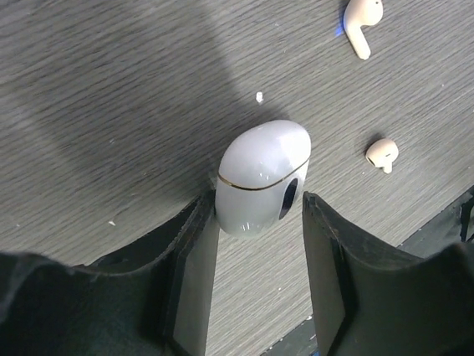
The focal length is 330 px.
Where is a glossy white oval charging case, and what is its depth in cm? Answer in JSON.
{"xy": [261, 176], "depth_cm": 12.1}
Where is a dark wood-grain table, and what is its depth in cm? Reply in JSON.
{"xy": [117, 63], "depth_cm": 10.7}
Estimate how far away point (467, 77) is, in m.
0.217
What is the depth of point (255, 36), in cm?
12.8
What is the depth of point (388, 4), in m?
0.154
